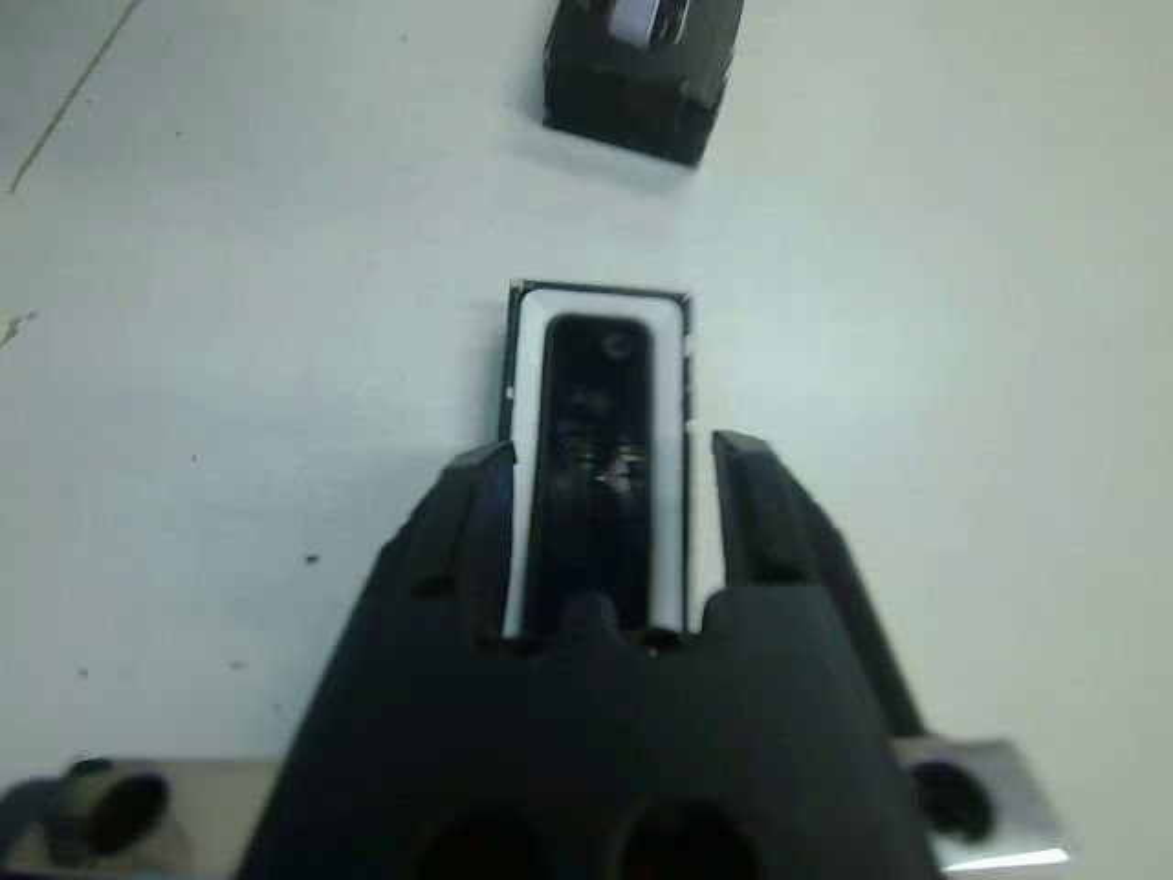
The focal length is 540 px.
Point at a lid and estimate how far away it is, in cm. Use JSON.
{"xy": [640, 65], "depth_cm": 15.8}
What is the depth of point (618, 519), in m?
0.13
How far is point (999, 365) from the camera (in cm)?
18.1
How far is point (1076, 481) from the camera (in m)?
0.17
